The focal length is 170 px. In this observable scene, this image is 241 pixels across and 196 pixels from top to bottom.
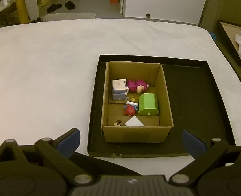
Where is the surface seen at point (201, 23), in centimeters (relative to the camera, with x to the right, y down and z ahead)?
(90.9, -83.7, 159.1)

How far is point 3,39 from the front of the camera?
2.252ft

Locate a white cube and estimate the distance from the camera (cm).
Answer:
(119, 85), 43.6 cm

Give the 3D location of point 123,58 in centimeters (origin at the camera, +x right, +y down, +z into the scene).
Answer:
(0.9, -13.1, 54.9)

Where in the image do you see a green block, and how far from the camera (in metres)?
[148, 104], 0.405 metres

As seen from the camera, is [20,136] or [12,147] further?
[20,136]

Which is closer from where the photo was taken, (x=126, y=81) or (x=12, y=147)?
(x=12, y=147)

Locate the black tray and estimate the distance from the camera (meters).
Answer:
[196,102], 0.478 meters

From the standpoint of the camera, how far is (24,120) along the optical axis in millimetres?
417

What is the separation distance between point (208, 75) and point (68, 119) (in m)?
0.489

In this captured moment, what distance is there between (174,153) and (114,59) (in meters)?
0.354

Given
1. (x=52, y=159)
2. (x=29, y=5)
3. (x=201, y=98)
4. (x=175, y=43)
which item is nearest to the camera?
(x=52, y=159)

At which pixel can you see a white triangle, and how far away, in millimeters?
(134,122), 397 millimeters

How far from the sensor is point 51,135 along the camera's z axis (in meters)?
0.396

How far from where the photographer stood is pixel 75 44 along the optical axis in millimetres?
642

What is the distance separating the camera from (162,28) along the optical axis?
0.765m

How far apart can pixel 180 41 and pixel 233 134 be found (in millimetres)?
470

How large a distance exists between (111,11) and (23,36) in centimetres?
139.8

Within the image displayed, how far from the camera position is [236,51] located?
0.640 metres

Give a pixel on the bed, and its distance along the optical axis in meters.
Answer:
(22, 79), 0.512 meters

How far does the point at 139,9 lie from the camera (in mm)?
1563

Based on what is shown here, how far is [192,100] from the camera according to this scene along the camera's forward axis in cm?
48.2

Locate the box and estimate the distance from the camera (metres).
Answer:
(137, 133), 0.346 metres
